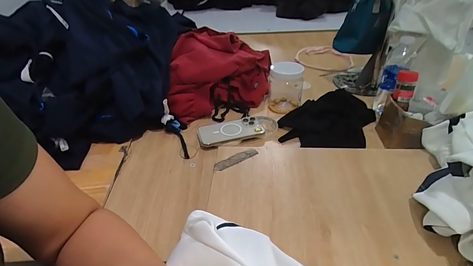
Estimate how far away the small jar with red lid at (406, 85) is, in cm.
63.3
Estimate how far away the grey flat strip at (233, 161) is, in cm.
56.5
